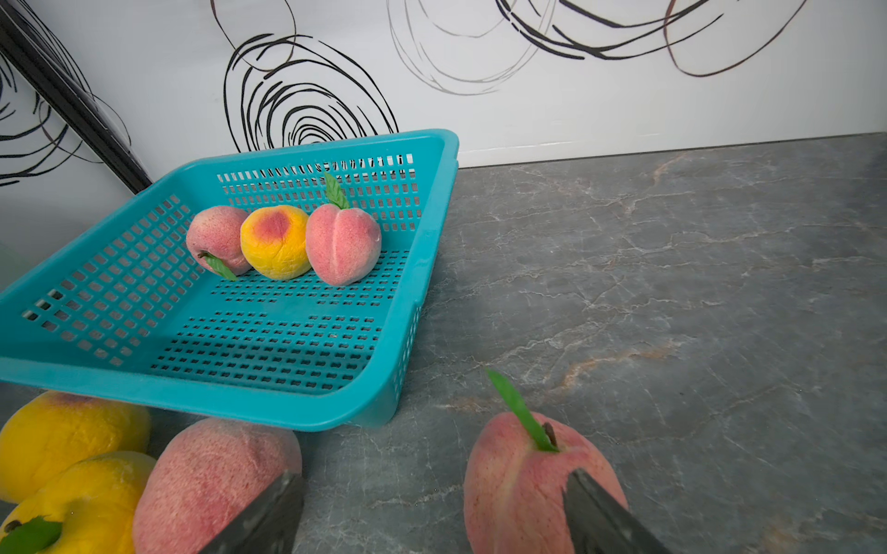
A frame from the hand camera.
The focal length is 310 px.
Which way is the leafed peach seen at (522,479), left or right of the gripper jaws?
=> Right.
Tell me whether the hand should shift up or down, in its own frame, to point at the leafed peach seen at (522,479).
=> Down.
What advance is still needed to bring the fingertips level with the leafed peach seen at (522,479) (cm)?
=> Approximately 1.9 centimetres.
